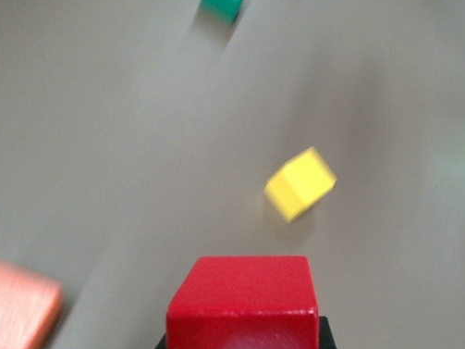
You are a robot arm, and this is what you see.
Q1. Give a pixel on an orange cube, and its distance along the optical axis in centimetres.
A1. (12,312), 23.8 centimetres

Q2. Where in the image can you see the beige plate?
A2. not in the image

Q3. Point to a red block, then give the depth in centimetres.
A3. (241,316), 10.6 centimetres

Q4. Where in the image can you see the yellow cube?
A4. (299,183)

